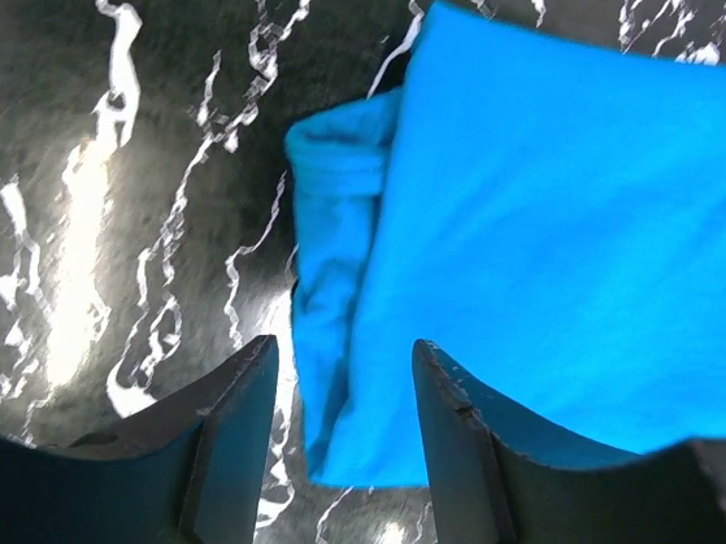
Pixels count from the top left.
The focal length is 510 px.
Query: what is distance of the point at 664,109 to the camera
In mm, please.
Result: 204 mm.
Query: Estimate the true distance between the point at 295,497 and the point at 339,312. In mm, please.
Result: 104 mm.
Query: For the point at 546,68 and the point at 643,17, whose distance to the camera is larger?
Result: The point at 643,17.
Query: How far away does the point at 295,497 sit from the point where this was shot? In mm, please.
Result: 243 mm.
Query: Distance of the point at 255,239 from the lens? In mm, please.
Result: 205 mm.
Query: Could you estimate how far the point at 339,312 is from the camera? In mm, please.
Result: 205 mm.
